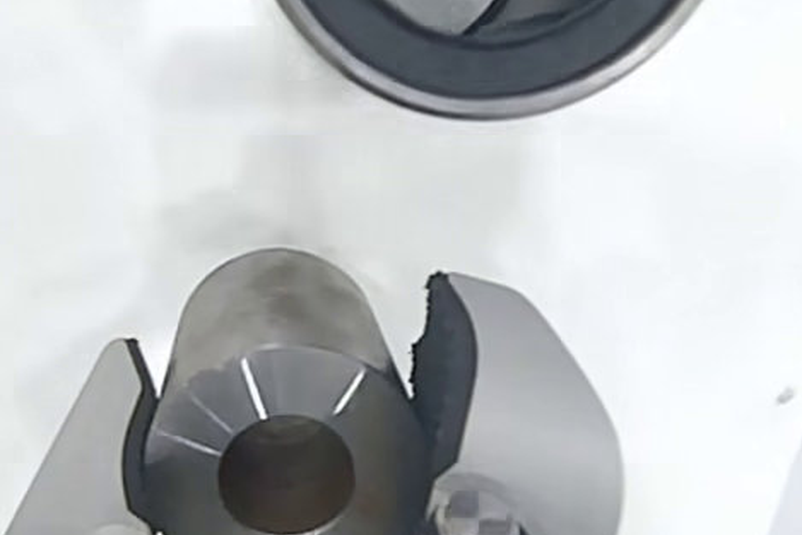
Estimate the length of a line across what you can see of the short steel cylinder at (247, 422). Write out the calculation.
True size ≈ 3.2 cm
Edge pixels: (154, 422), (416, 422)
Size in pixels = 416 - 154 = 262 px
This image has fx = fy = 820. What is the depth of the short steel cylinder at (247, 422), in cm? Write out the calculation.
Depth = focal length * true size / size in pixels = 820 * 3.2 / 262 = 10.0 cm
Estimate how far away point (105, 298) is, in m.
0.165
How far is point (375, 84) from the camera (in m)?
0.083
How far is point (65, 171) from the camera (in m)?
0.157
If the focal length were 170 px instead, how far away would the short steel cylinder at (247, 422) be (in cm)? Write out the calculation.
Depth = focal length * true size / size in pixels = 170 * 3.2 / 262 = 2.1 cm
